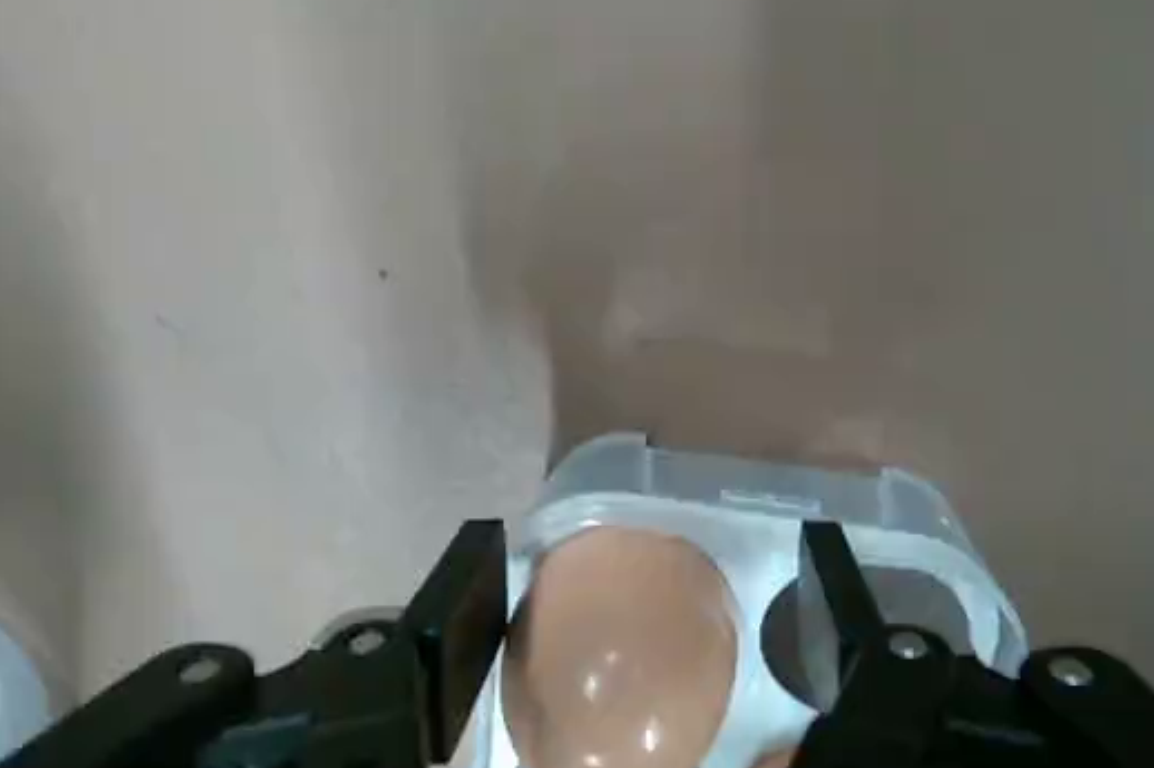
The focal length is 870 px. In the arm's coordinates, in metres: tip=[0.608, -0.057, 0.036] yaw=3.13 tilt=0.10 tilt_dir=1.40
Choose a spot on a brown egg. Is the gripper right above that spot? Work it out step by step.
Brown egg: pixel (624, 635)
Where the gripper would land: (657, 559)
Error right in the image: about -0.004 m
Error up in the image: about 0.000 m
Image right, in the arm's axes = (cos(yaw), sin(yaw)) = (cos(3.13), sin(3.13)) = (-1.000, 0.012)
Image up, in the arm's axes = (-sin(yaw), cos(yaw)) = (-0.012, -1.000)
Move = error right * image right + error up * image up = -0.004 * (-1.000, 0.012) + 0.000 * (-0.012, -1.000) = (0.004, 0.000) m
Target = tip + move = (0.608, -0.057) + (0.004, 0.000) = (0.612, -0.057) m
Length of the move = sqrt(0.004^2 + 0.000^2) = 0.004 m
Lined up (within 0.02 m)? 0.004 < 0.02, so yes
